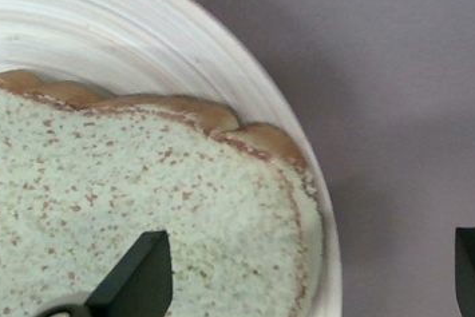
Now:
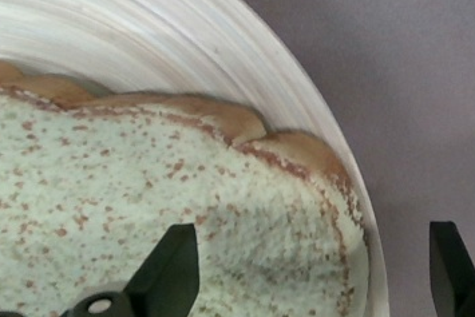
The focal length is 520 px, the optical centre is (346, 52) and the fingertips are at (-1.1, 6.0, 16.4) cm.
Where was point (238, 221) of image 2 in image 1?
[216, 195]
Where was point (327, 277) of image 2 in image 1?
[286, 239]
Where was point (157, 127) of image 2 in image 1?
[150, 122]
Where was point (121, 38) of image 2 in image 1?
[120, 50]
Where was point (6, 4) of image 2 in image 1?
[27, 25]
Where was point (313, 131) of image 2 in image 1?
[276, 124]
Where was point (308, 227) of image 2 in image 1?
[270, 199]
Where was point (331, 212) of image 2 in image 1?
[287, 187]
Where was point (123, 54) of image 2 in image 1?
[123, 63]
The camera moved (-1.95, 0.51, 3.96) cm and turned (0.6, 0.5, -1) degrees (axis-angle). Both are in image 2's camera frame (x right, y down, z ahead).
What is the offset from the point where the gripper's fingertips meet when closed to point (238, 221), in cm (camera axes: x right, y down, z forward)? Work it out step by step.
In image 1: (216, 195)
Lens distortion: small
Corrected for the turn = (216, 195) rotated by (-0.6, -0.5, 1) degrees = (208, 199)
Parallax in x = 208 − 238 = -30 px
Pixels from centre = 208 − 346 = -138 px
Depth = (focal length × move right − pixels from centre × move ahead) / parallax = (520 × (-1.95) − (-138) × 3.96) / (-30) = (-1014 − (-546.48)) / (-30) = -467.52 / (-30) = 15.6 cm
Right of the camera = (x − centre x) × depth / focal length = (238 − 346) × 15.6 / 520 = -3.2 cm
Down from the camera = (y − centre y) × depth / focal length = (221 − 52) × 15.6 / 520 = 5.1 cm
Offset = (right, down, depth) − fingertips = (-3.2, 5.1, 15.6) − (-1.1, 6.0, 16.4) = (-2.1, -0.9, -0.8) cm
Would closing now pinch that exact spot? maybe
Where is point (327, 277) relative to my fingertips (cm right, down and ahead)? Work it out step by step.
In image 1: (286, 239)
Lens distortion: small
Corrected for the turn = (286, 239) rotated by (-0.6, -0.5, 1) degrees = (278, 244)
Parallax in x = 278 − 327 = -49 px
Pixels from centre = 278 − 346 = -68 px
Depth = (focal length × move right − pixels from centre × move ahead) / parallax = (520 × (-1.95) − (-68) × 3.96) / (-49) = (-1014 − (-269.28)) / (-49) = -744.72 / (-49) = 15.2 cm
Right of the camera = (x − centre x) × depth / focal length = (327 − 346) × 15.2 / 520 = -0.6 cm
Down from the camera = (y − centre y) × depth / focal length = (277 − 52) × 15.2 / 520 = 6.6 cm
Offset = (right, down, depth) − fingertips = (-0.6, 6.6, 15.2) − (-1.1, 6.0, 16.4) = (0.5, 0.6, -1.2) cm
Would closing now pinch that exact spot? yes
